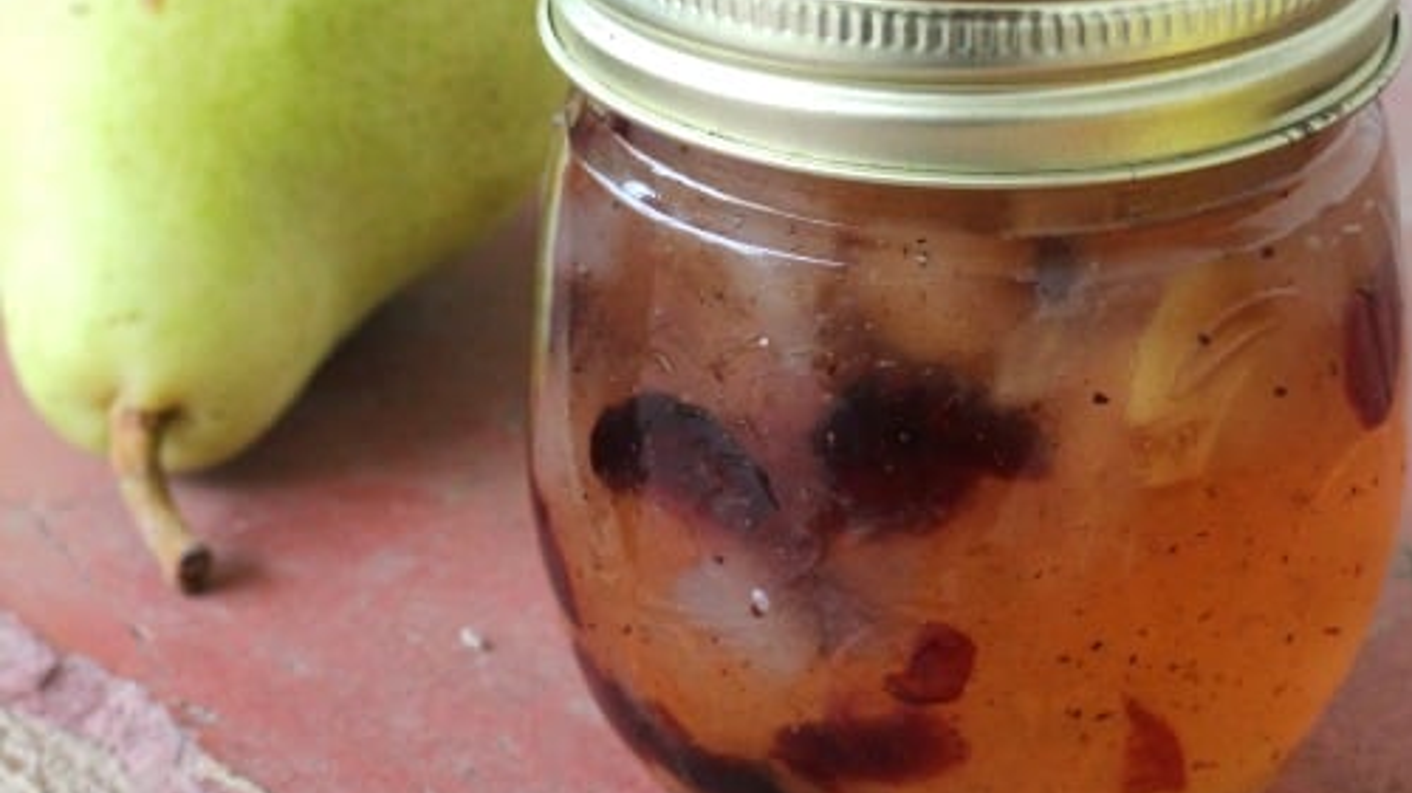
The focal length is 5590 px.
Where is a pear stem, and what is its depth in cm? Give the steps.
Pixel: (153, 495)
Opposite edges: (117, 399), (193, 591)
Size in the image = sqrt((193 - 117)**2 + (591 - 399)**2) = 206 px
Actual size ~ 1.9 cm
Distance from the camera = focal length * actual size / size in the image = 5590 * 1.9 / 206 = 51.6 cm
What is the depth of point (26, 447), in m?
0.554
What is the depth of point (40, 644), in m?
0.517
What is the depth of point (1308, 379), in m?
0.459
